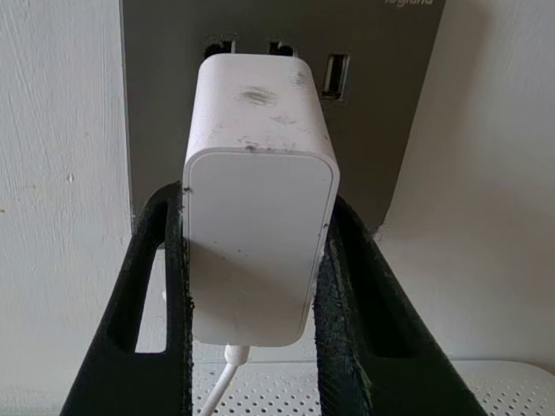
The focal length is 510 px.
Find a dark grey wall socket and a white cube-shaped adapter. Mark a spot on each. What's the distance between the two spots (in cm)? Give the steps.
Dark grey wall socket: pixel (343, 17), depth ≈ 13.9 cm
White cube-shaped adapter: pixel (259, 179), depth ≈ 9.8 cm
Offset across the image ≈ 5.6 cm
Depth offset = 13.9 - 9.8 = 4.1 cm
Straight-line distance = √(offset across the image² + depth offset²) = √(5.6² + 4.1²) = 6.9 cm
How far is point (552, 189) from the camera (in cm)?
18.0
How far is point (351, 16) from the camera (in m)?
0.139
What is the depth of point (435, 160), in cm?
17.3
